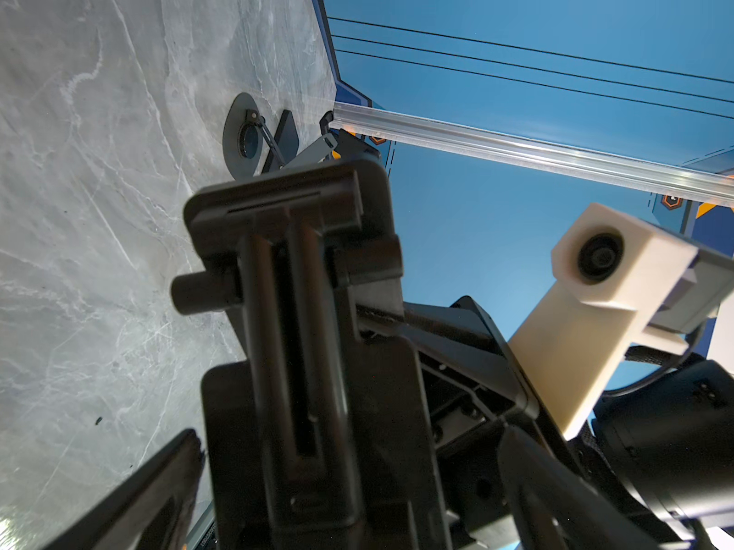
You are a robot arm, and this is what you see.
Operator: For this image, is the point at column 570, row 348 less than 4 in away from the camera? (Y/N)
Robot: N
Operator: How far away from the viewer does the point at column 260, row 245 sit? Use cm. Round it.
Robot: approx. 8 cm
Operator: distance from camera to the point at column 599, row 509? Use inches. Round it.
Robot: approx. 3 in
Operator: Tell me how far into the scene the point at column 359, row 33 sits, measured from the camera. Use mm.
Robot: approx. 482 mm
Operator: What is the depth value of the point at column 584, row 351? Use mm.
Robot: approx. 132 mm
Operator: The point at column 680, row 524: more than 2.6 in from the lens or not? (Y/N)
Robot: Y
